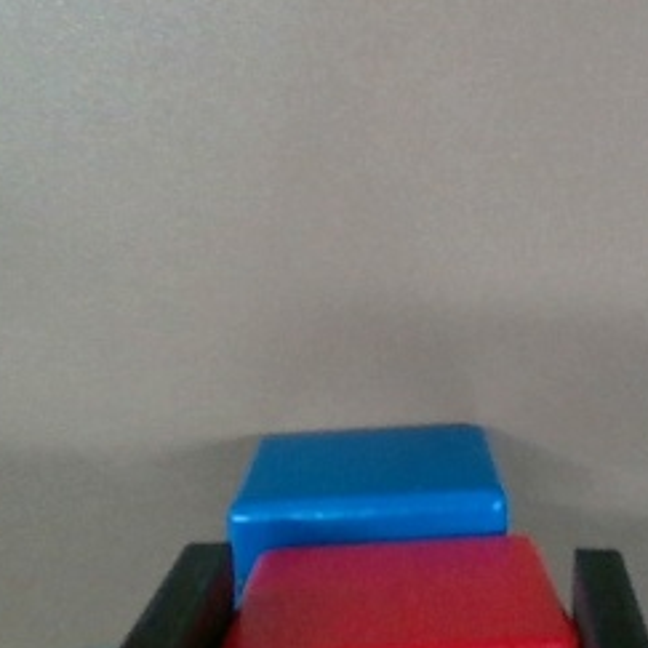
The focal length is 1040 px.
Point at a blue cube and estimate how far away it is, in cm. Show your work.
Position in the image: (404, 481)
Endpoints: (229, 515), (491, 463)
Size in pixels = sqrt((491 - 229)**2 + (515 - 463)**2) = 267 px
Physical size ~ 4.9 cm
Depth = focal length * physical size / size in pixels = 1040 * 4.9 / 267 = 19.1 cm
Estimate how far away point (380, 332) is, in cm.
22.3
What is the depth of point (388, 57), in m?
0.219
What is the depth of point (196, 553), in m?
0.151
